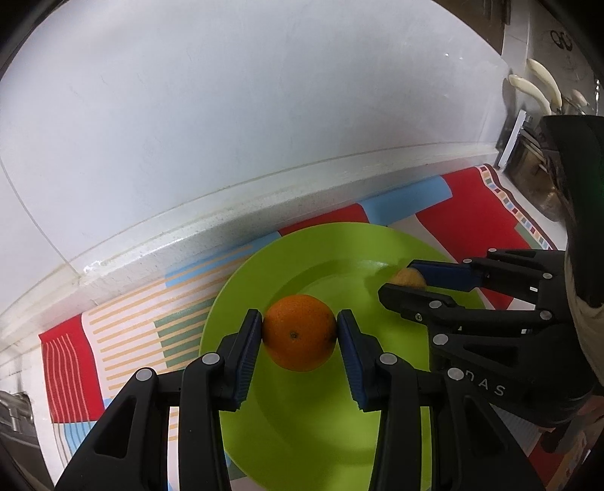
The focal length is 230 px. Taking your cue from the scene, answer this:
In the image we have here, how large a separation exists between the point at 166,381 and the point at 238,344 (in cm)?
3.3

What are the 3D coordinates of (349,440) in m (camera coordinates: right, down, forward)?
(0.031, 0.116, 0.109)

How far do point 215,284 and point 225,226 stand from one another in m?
0.047

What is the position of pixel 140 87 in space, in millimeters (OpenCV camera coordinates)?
(-89, -95, 81)

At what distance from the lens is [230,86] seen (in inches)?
4.34

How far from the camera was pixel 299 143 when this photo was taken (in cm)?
16.8

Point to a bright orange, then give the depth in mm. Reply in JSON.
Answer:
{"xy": [299, 332], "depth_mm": 103}

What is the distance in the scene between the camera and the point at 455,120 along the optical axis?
0.737 feet

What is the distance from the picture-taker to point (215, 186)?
0.528 feet

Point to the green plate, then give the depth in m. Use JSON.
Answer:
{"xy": [302, 427], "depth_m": 0.115}

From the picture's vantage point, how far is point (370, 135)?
0.192m

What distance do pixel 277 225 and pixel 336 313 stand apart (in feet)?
0.291

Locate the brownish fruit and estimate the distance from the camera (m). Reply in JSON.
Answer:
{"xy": [407, 278], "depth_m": 0.144}

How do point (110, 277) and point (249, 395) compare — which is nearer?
point (249, 395)

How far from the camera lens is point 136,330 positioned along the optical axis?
0.486 ft

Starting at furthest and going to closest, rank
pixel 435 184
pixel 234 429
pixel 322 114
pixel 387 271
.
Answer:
pixel 435 184 > pixel 387 271 > pixel 322 114 > pixel 234 429

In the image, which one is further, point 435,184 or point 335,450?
point 435,184

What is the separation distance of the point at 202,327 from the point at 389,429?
0.148m

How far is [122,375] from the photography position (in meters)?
0.127

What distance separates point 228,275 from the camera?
0.177 metres
